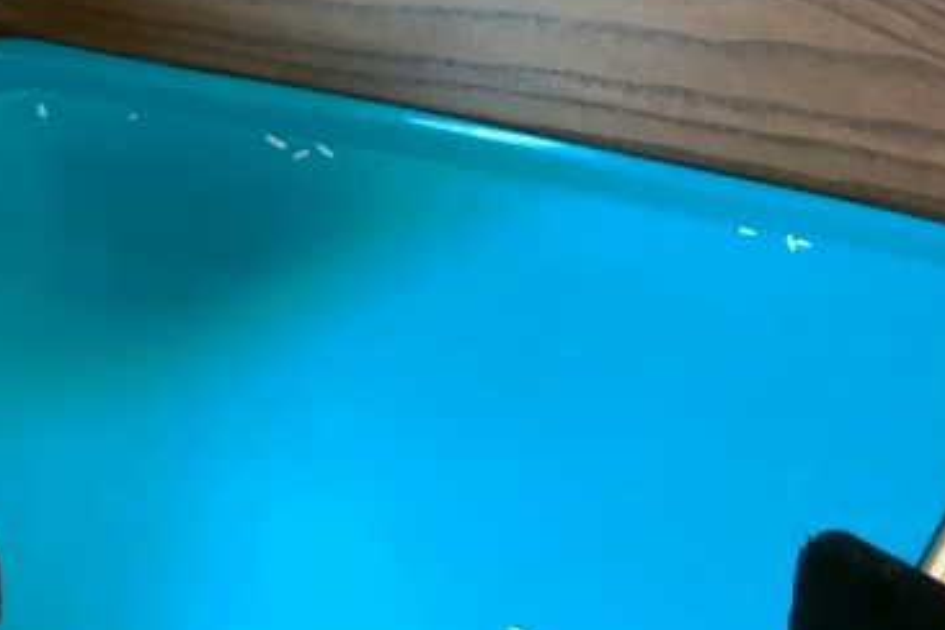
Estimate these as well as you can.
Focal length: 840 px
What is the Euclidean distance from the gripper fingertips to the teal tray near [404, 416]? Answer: 17.9 cm
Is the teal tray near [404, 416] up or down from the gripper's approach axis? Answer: down
